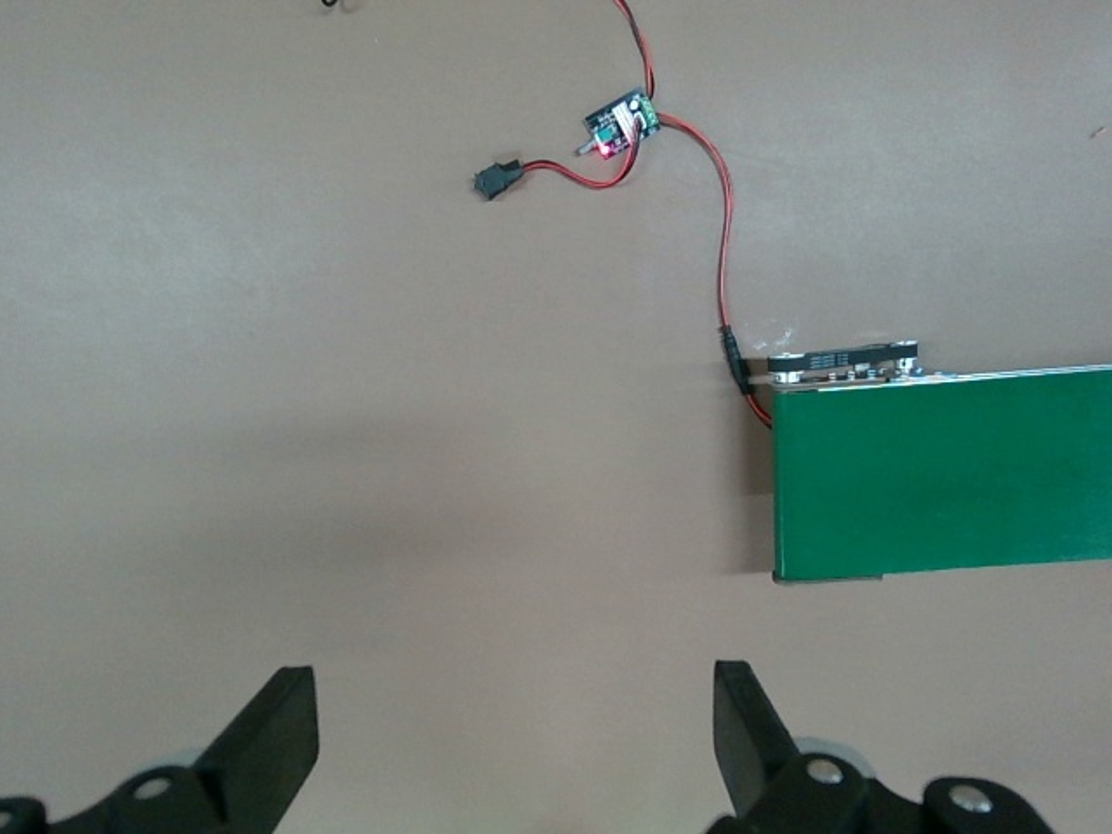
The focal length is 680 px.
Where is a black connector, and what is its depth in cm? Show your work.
Pixel: (492, 181)
Opposite edges: (478, 189), (521, 167)
Apparent span = √((521 − 478)² + (189 − 167)²) = 48 px
Physical span ≈ 3.8 cm
Depth = focal length × physical span / apparent span = 680 × 3.8 / 48 = 53.8 cm
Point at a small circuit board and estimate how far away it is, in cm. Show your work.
Pixel: (631, 117)
Opposite edges: (582, 146), (652, 107)
Apparent span = √((652 − 582)² + (146 − 107)²) = 80 px
Physical span ≈ 6.0 cm
Depth = focal length × physical span / apparent span = 680 × 6.0 / 80 = 51.0 cm
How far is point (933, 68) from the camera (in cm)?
51.2
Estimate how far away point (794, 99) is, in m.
0.518
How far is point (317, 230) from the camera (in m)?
0.543
